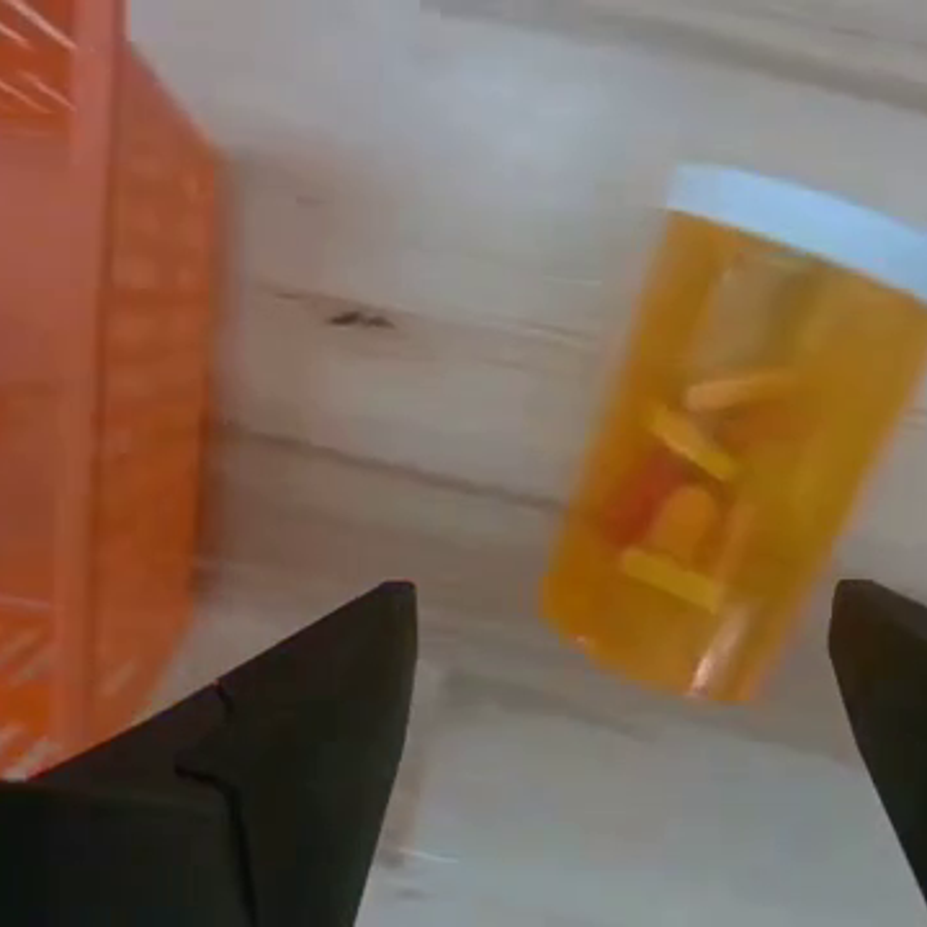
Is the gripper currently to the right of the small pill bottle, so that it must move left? no
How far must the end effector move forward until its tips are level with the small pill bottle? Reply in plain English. It's 3.2 cm.
